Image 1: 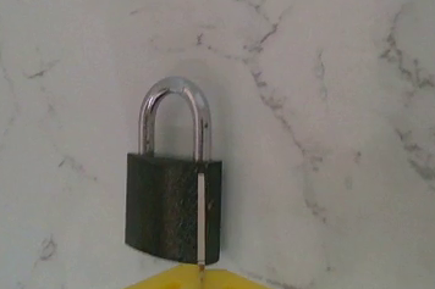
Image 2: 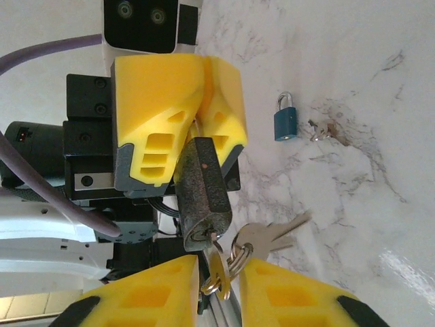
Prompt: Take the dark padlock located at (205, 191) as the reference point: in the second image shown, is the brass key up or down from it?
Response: down

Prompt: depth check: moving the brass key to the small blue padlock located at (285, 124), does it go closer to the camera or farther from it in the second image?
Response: farther

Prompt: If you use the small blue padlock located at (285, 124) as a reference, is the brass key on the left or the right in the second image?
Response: left

